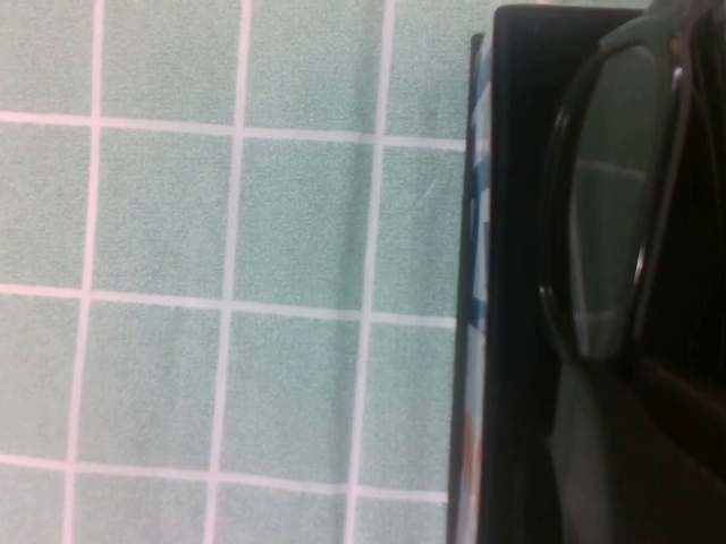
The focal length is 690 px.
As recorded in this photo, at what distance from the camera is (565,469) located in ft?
0.27

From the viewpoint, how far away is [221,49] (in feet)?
0.66

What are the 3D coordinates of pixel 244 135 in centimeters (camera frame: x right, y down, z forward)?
(-3.4, -4.4, 20.2)

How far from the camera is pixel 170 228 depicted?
7.98 inches

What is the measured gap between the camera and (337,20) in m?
0.20

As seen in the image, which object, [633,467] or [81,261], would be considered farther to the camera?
[81,261]

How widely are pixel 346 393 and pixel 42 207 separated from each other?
0.345 ft

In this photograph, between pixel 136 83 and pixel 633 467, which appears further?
pixel 136 83

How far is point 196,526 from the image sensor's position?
0.663 ft

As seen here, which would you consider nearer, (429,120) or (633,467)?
(633,467)

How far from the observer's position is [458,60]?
20.0cm

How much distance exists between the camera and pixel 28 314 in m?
0.20

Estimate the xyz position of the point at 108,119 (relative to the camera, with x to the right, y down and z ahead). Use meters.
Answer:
(-0.074, -0.049, 0.204)

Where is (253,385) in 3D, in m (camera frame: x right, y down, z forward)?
(-0.031, 0.029, 0.201)

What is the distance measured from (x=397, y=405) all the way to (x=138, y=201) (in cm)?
9.7

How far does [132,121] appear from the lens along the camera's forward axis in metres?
0.20

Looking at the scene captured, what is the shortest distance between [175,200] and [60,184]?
0.113 ft

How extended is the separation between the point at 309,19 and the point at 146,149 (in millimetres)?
61

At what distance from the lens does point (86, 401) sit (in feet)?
0.67

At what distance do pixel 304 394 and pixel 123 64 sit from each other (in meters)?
0.11

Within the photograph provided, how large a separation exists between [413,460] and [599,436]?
4.54 inches
